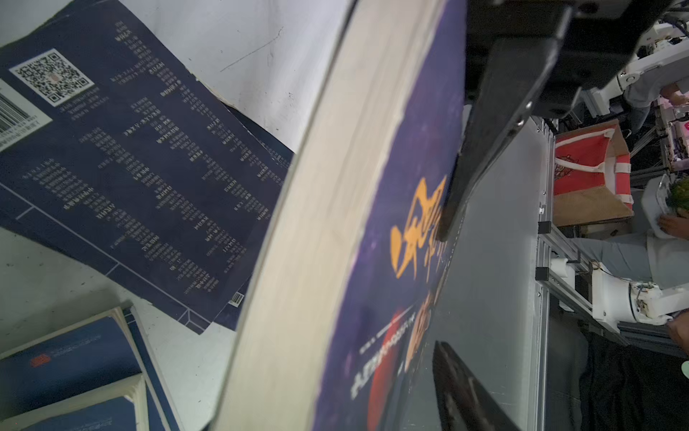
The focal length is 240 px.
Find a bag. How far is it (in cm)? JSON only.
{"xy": [592, 190], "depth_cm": 63.5}
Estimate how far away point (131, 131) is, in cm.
16.0
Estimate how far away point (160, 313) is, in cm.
19.6
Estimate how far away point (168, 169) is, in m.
0.17
